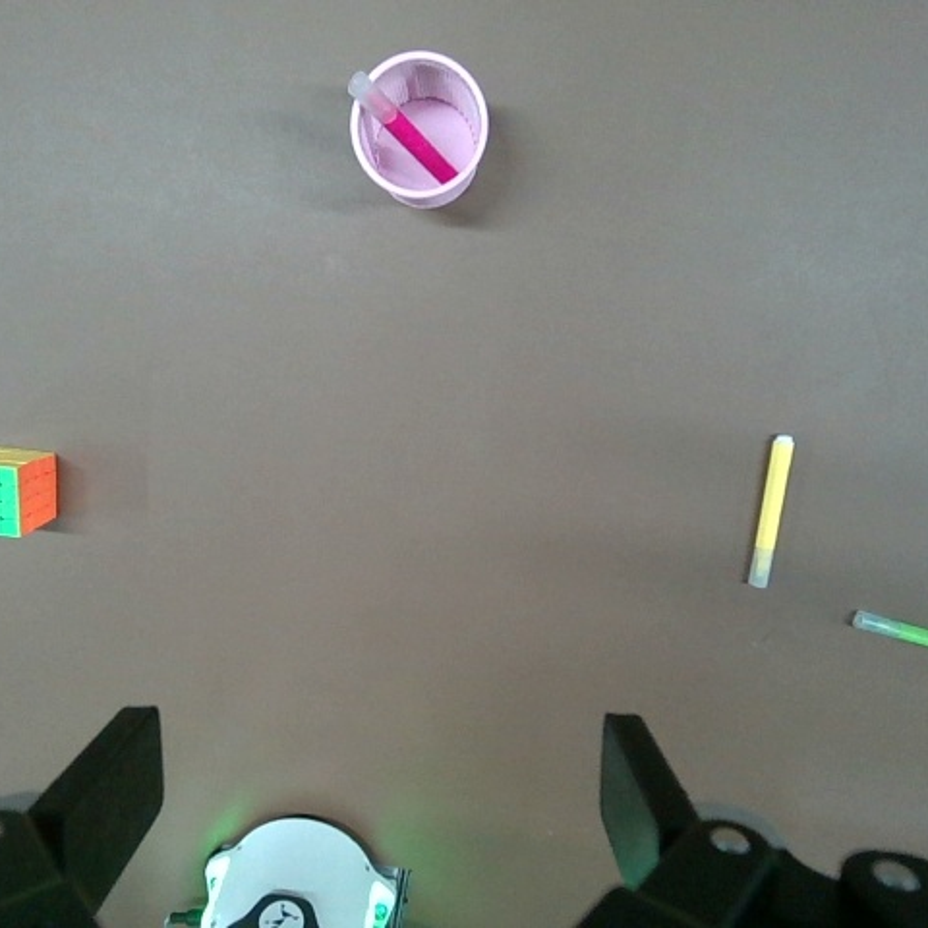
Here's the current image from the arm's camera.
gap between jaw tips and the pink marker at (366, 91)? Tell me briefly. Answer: 431 millimeters.
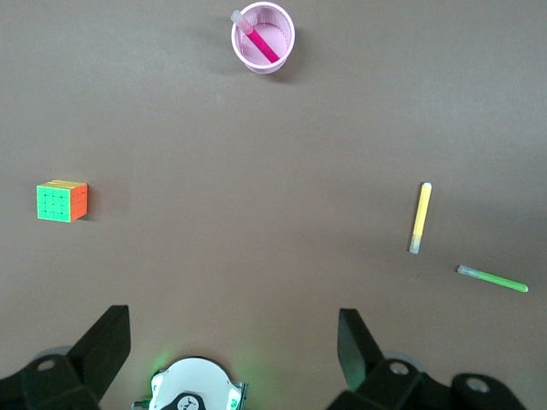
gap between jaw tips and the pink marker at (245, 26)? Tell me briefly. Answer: 446 millimeters.
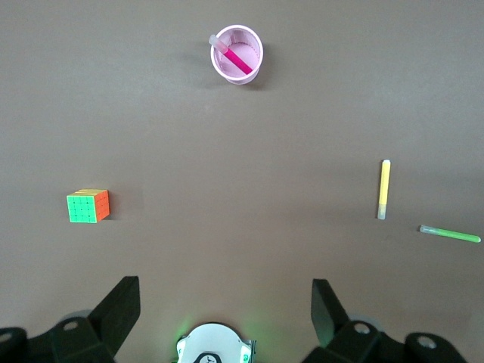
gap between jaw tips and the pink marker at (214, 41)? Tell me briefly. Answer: 440 millimeters.
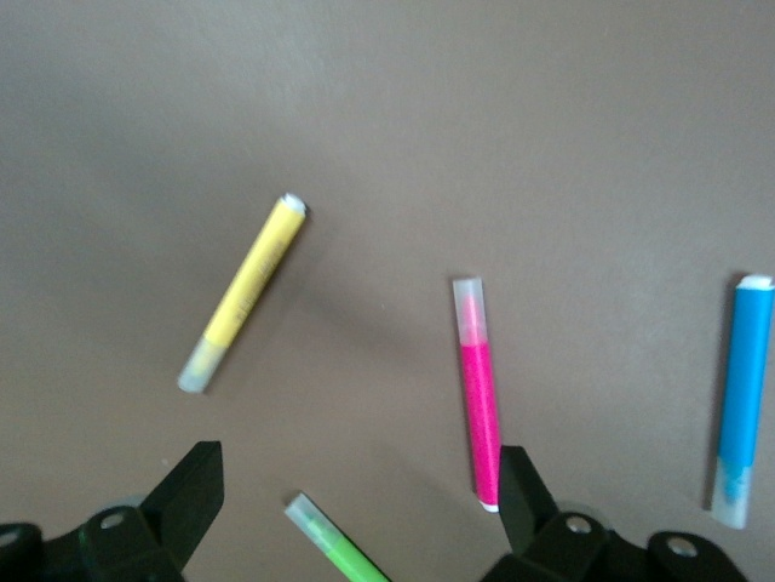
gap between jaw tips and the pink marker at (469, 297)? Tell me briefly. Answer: 122 millimeters.
